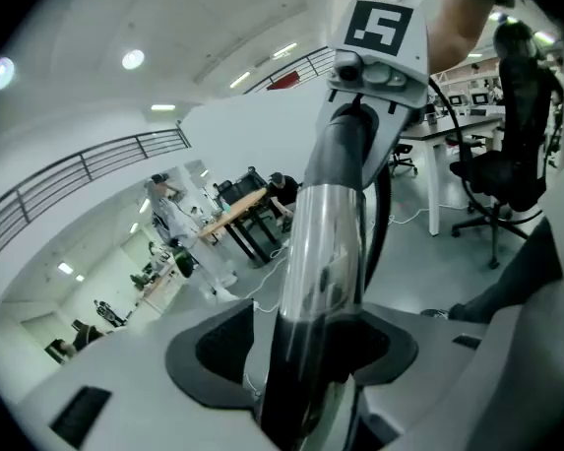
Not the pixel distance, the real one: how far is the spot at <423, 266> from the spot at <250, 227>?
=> Roughly 3.03 m in a straight line.
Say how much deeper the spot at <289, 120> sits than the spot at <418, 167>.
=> Depth difference is 1.64 m.
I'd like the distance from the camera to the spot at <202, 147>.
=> Close to 4.02 m.
